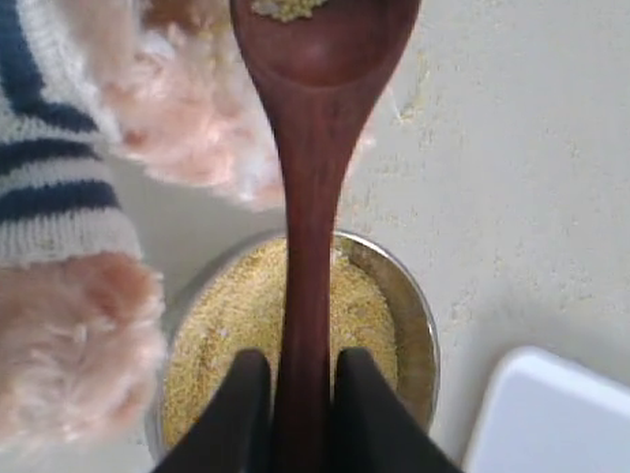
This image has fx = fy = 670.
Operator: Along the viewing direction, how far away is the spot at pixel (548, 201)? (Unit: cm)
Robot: The spot at pixel (548, 201) is at a depth of 44.6 cm.
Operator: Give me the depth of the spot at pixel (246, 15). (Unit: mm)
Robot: The spot at pixel (246, 15) sits 108 mm from the camera.
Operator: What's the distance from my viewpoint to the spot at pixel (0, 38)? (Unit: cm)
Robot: Measured from the camera, the spot at pixel (0, 38) is 14.9 cm away.
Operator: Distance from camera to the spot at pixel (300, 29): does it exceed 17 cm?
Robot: no
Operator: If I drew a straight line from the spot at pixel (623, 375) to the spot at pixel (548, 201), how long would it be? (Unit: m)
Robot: The direct distance between the spot at pixel (623, 375) and the spot at pixel (548, 201) works out to 0.146 m.
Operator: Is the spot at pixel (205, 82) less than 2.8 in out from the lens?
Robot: no
